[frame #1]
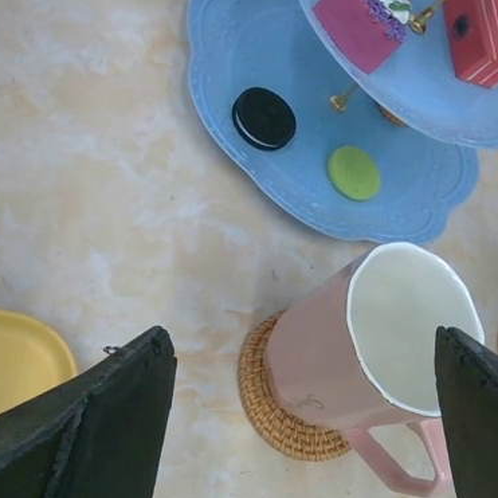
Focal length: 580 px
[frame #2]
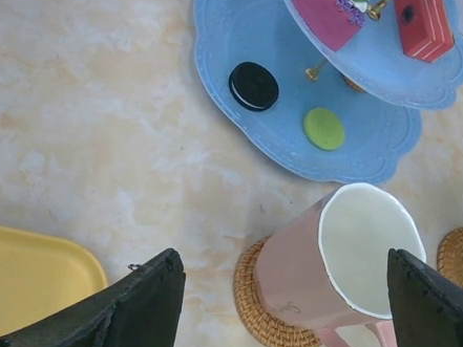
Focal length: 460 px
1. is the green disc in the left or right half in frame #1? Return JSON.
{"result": "right"}
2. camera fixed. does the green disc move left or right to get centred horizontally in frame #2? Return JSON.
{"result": "left"}
